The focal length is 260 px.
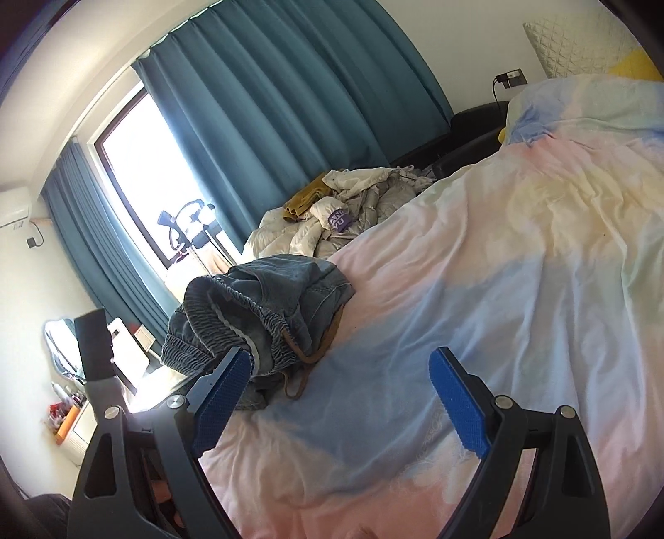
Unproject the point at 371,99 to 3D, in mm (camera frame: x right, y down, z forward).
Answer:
(212, -1146, 1322)

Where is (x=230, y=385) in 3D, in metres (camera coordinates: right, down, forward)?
(-0.045, 0.045, 0.094)

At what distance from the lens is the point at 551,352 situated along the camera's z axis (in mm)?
179

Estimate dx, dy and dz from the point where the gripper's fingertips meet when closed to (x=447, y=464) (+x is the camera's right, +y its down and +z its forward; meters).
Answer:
(0.089, 0.116, 0.025)

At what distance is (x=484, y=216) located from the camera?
1.347ft

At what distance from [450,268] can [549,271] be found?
15.3cm

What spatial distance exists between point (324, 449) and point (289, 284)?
0.253m

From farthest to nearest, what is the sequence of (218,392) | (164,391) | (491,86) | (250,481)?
(491,86), (164,391), (250,481), (218,392)

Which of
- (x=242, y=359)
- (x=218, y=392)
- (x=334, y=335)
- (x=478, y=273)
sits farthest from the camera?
(x=334, y=335)

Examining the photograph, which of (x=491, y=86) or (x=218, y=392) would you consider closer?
(x=218, y=392)

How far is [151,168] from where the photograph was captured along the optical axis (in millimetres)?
1341

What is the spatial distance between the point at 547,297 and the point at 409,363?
188mm

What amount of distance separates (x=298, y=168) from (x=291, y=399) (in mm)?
1378

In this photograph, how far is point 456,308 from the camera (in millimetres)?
298

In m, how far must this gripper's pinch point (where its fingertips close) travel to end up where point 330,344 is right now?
0.264

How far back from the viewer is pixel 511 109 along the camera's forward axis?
62.5 cm

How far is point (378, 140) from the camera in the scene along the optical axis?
4.673 ft

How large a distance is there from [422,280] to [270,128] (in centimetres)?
137.3

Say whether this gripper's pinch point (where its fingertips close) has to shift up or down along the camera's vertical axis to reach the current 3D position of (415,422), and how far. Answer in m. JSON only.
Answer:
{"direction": "down", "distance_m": 0.099}

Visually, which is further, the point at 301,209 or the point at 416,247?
the point at 301,209

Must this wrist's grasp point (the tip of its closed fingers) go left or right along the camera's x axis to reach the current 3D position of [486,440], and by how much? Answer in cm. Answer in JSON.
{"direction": "right", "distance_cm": 4.5}

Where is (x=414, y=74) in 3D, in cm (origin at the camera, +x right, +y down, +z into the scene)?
(52.4, -140.5, 127.1)

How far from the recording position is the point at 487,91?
983mm

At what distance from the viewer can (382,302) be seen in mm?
391

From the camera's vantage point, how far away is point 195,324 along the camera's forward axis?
0.277m

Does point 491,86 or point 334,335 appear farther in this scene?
point 491,86

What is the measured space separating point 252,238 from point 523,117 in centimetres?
130.1
